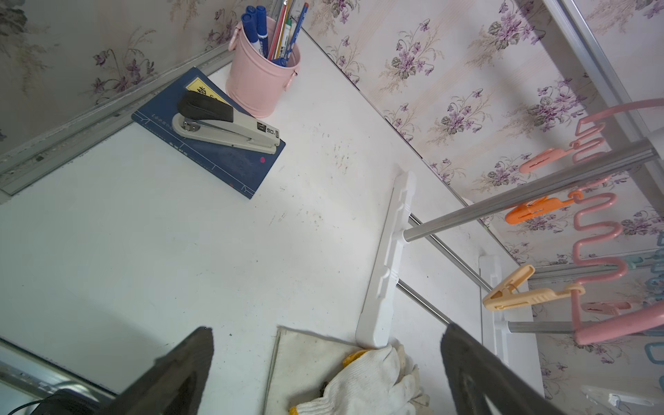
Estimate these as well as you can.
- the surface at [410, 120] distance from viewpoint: 69.7 centimetres
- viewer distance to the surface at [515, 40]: 50.2 centimetres
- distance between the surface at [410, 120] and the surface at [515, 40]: 26.8 centimetres
